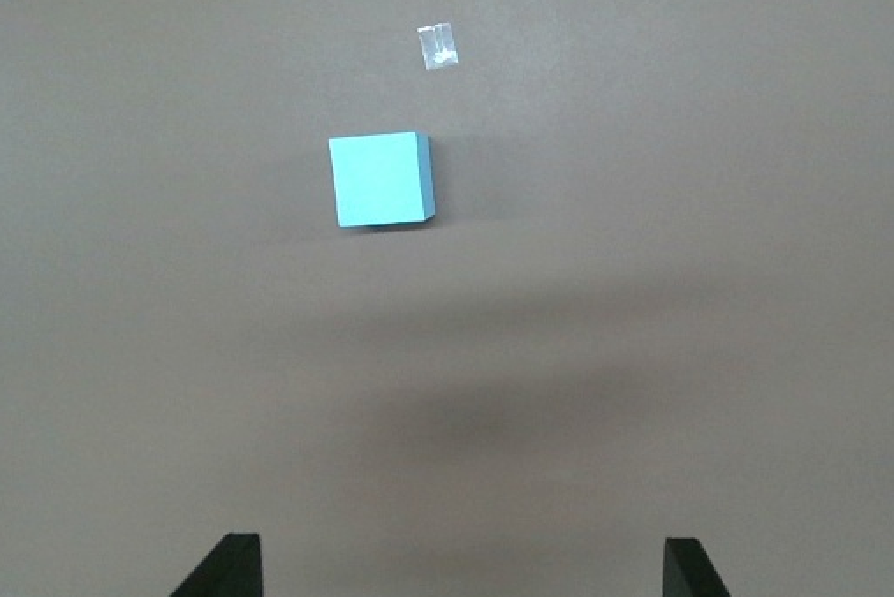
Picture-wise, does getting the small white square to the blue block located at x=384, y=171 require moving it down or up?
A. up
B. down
B. down

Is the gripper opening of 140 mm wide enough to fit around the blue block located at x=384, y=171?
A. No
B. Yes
B. Yes

